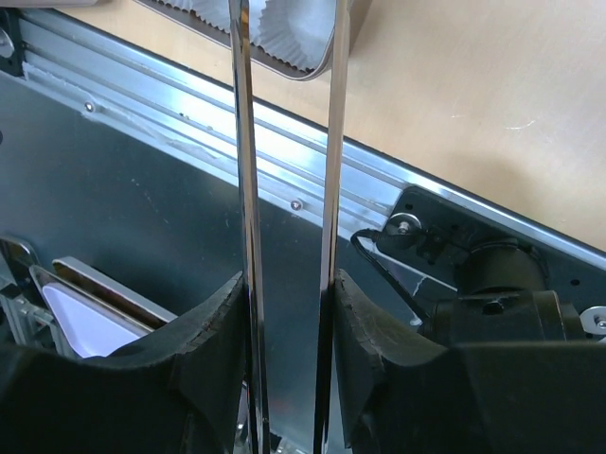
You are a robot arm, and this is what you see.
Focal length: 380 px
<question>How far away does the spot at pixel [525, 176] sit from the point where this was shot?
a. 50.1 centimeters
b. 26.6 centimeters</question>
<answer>b. 26.6 centimeters</answer>
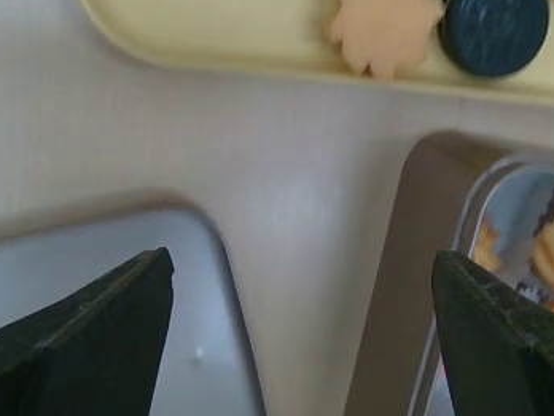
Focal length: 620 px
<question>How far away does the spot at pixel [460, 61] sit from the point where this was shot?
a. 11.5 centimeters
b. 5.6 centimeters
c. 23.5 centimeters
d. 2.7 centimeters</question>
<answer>c. 23.5 centimeters</answer>
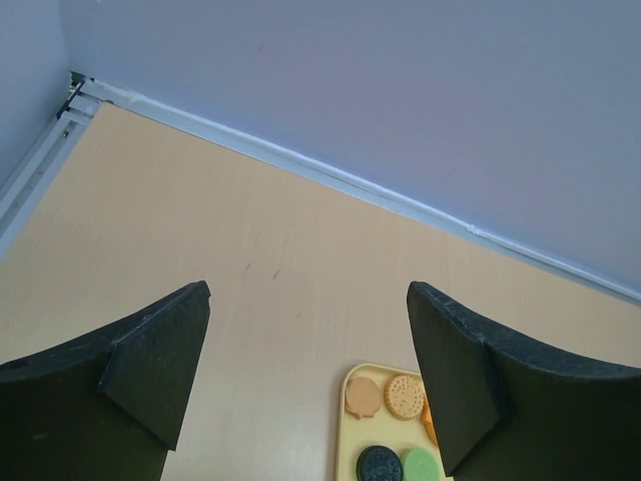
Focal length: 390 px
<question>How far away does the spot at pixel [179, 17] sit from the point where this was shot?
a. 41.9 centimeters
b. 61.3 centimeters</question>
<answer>a. 41.9 centimeters</answer>
